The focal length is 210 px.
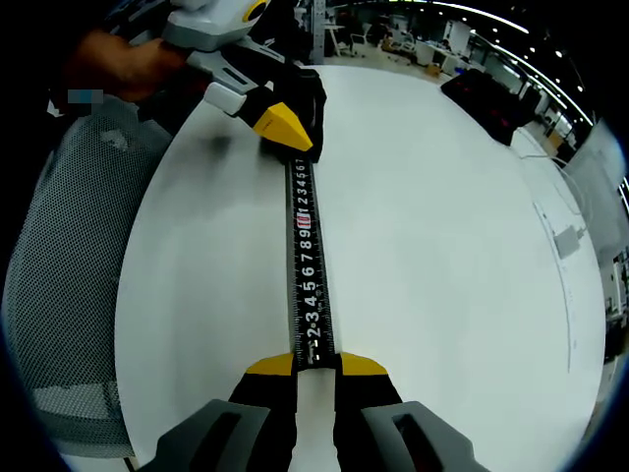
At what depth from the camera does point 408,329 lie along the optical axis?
132mm

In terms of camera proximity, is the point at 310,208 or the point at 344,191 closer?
the point at 310,208

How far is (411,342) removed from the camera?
0.129 metres

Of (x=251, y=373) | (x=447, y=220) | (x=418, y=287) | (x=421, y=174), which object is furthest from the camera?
(x=421, y=174)

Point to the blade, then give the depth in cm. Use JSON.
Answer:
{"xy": [307, 266], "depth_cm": 13.2}

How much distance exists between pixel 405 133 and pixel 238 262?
0.794 ft

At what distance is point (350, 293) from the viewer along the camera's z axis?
0.143 m

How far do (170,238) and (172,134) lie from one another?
0.230m

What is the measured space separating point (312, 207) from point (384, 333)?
10.7 cm

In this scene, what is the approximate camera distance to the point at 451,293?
142mm

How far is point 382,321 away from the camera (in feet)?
0.444

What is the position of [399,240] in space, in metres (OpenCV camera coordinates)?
(0.067, -0.008, 0.160)

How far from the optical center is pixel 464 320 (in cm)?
13.3

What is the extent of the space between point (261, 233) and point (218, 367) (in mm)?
109

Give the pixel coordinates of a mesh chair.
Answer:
(69,266)

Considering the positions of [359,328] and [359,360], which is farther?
[359,328]

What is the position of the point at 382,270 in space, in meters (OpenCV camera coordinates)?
(0.049, 0.015, 0.150)

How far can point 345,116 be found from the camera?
22.6 centimetres

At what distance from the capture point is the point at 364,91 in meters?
0.261
